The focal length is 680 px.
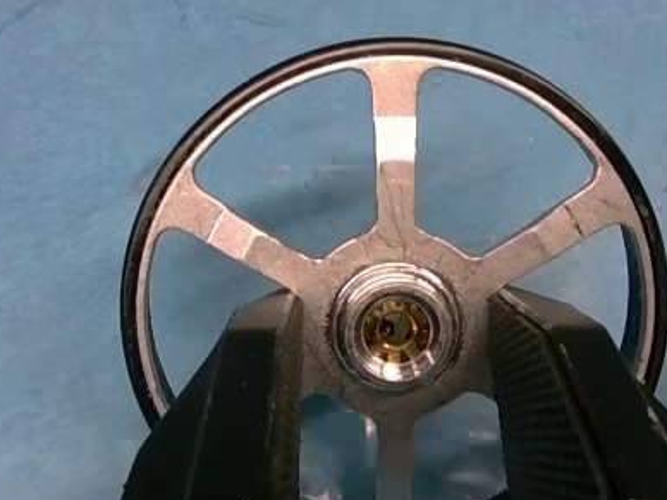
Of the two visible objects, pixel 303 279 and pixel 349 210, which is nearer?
pixel 303 279

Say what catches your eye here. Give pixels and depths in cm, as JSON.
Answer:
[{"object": "rotor", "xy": [394, 299], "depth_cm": 10.0}]

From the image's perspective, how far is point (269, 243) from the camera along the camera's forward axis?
10.4cm

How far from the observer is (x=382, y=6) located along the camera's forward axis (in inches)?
7.82

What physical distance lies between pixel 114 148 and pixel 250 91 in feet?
0.257

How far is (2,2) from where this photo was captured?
190 mm

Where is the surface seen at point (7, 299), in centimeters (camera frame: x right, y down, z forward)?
(-7.2, 1.1, 14.9)

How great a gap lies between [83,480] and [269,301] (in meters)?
0.067

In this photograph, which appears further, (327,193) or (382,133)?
(327,193)

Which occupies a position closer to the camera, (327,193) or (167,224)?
(167,224)

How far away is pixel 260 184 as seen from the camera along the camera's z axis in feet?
0.547

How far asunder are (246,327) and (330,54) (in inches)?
1.66

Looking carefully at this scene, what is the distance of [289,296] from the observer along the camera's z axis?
0.099 meters

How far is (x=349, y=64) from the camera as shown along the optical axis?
9.9cm

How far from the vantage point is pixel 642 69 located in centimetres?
19.3

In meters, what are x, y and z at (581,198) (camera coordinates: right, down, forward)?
(0.037, -0.008, 0.101)

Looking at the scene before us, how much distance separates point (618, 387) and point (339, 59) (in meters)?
0.058

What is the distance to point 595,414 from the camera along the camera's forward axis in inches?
2.72
